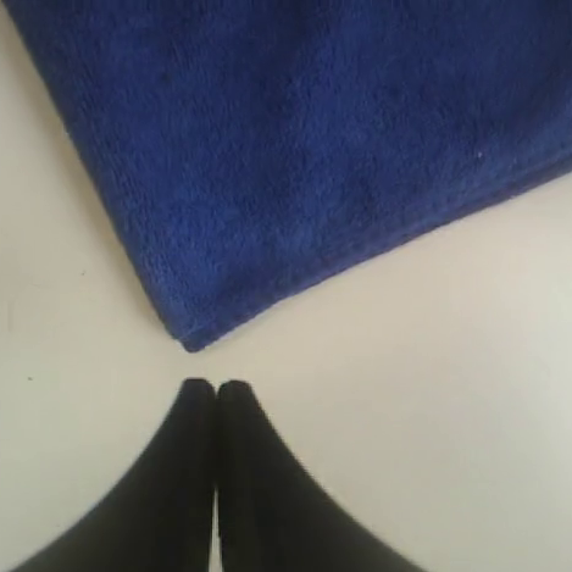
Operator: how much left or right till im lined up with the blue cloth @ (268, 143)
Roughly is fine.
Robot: About 16 millimetres to the right, I think.
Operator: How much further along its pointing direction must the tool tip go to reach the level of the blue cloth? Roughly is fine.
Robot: Still 60 millimetres.
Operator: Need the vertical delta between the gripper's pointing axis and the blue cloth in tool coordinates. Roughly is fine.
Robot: Roughly 46 millimetres up.
